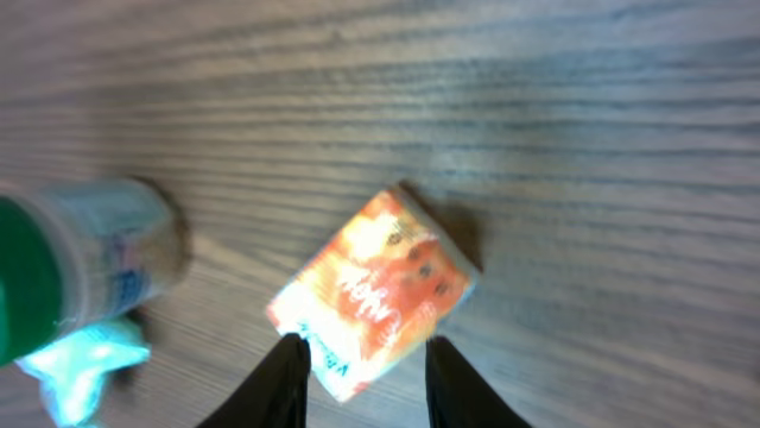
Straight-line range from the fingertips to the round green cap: 13.3 cm.
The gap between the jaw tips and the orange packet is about 4.9 cm.
